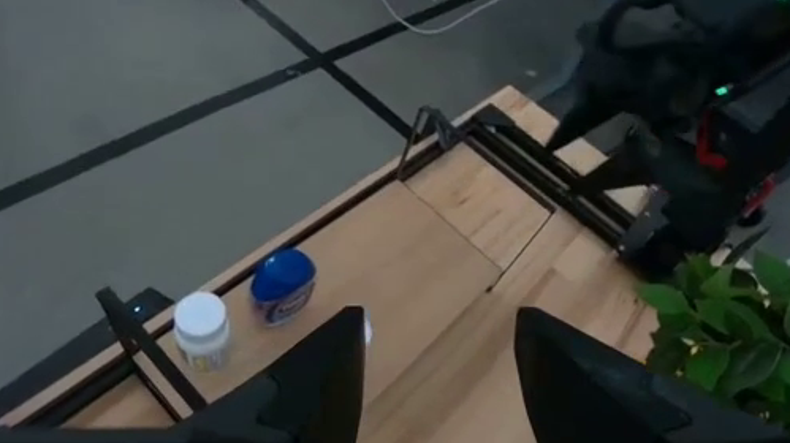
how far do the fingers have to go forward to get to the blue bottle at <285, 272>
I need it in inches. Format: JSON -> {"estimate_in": 14.3}
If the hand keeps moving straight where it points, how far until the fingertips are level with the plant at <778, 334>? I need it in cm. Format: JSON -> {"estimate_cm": 15.8}
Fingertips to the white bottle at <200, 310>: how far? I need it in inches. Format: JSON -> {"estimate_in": 15.4}
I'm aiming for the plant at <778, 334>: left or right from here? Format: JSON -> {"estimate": "right"}
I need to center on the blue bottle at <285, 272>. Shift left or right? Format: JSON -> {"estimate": "left"}
